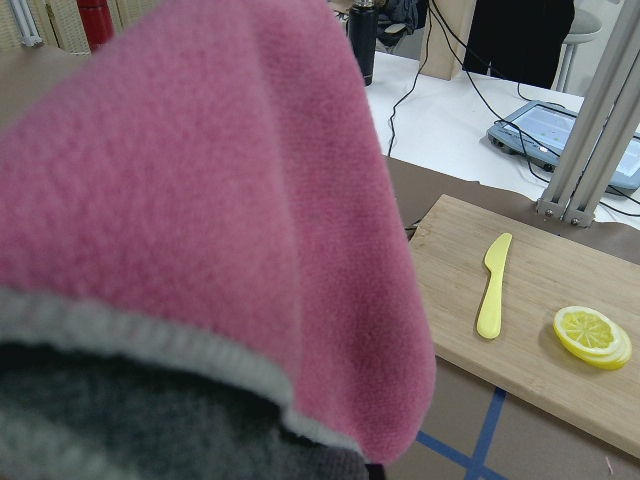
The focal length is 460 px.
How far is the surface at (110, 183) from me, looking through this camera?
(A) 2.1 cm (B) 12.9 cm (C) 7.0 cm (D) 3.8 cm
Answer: (C) 7.0 cm
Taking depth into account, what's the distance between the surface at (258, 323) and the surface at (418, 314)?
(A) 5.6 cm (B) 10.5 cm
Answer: (A) 5.6 cm
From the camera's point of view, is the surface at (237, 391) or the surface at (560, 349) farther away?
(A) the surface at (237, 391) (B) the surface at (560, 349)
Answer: (B) the surface at (560, 349)
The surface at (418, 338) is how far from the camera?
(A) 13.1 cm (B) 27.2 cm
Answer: (A) 13.1 cm
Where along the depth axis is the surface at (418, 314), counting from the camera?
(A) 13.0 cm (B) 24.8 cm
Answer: (A) 13.0 cm
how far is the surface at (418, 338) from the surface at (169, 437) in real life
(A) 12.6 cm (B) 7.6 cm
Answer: (B) 7.6 cm
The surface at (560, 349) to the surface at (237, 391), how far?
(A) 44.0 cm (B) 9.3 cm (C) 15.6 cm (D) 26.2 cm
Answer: (A) 44.0 cm
